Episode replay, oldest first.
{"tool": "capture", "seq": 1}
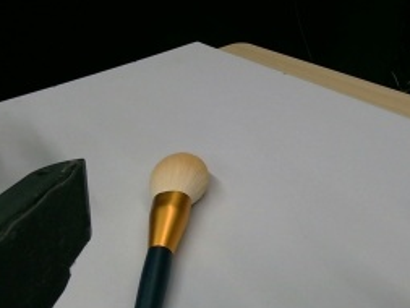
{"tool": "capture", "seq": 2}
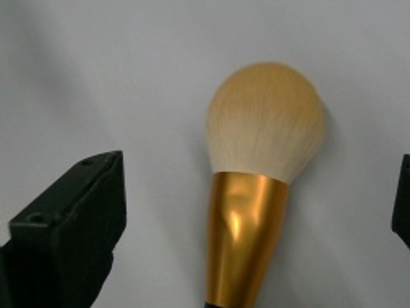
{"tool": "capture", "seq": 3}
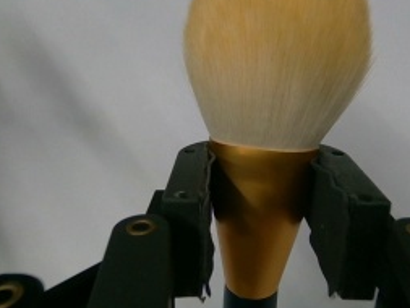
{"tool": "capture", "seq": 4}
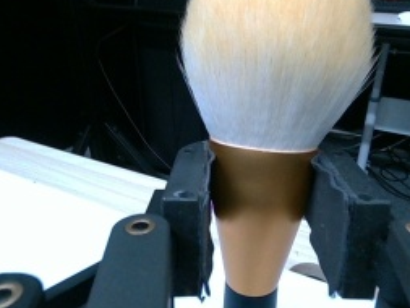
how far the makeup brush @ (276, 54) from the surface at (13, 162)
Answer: ~0.547m
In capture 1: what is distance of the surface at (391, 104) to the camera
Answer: ~0.415m
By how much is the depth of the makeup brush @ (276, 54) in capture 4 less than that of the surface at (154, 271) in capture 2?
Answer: 0.076m
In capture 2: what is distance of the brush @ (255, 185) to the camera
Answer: ~0.126m
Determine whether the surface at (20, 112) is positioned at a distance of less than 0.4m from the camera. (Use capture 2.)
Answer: yes
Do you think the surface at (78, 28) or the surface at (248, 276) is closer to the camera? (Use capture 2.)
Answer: the surface at (248, 276)
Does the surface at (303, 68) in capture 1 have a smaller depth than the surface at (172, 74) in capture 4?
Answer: yes
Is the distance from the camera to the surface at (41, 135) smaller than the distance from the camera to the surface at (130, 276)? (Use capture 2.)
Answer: no
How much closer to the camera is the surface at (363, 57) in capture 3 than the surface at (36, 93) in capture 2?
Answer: 0.107m
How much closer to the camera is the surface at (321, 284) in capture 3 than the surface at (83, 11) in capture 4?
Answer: 0.993m
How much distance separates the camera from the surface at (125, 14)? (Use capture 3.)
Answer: ~0.286m
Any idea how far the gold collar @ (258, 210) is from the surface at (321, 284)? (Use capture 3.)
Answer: ~0.115m
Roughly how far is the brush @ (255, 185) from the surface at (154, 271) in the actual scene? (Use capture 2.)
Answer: ~0.054m
